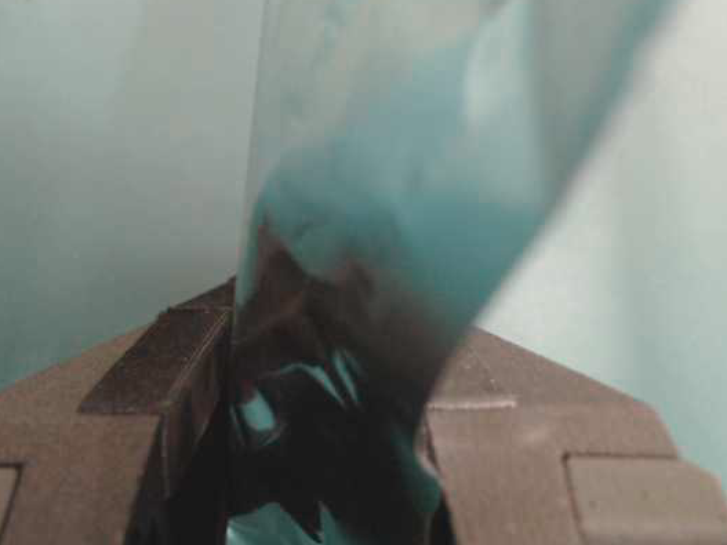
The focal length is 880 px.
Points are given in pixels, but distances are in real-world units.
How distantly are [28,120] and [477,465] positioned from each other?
143 mm

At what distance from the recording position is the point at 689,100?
232 millimetres

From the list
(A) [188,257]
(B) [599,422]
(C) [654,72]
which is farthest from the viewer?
(C) [654,72]

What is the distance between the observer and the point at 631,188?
0.215 m

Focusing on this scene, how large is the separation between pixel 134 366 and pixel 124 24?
12.6cm

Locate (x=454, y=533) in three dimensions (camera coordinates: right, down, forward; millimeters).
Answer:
(9, 25, 86)

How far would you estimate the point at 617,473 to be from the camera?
9.3 cm

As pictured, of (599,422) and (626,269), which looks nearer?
(599,422)

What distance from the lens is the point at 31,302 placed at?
17.4 cm

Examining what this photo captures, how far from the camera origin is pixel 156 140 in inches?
7.77

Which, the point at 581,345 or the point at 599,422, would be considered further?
the point at 581,345

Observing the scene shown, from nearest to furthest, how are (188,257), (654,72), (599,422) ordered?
(599,422) → (188,257) → (654,72)

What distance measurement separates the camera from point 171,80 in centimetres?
20.6

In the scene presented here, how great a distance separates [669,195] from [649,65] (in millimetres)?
37

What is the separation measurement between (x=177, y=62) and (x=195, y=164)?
0.030 metres

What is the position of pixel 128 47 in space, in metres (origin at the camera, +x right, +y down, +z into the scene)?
(-0.056, -0.054, 0.208)

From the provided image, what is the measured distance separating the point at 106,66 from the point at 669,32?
146 millimetres

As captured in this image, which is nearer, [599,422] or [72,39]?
[599,422]

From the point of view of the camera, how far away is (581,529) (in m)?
0.087

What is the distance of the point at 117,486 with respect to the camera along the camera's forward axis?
89 millimetres

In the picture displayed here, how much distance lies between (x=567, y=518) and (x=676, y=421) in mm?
110

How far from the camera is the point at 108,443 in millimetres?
94

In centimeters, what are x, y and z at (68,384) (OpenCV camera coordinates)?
(-3.6, 1.4, 10.6)
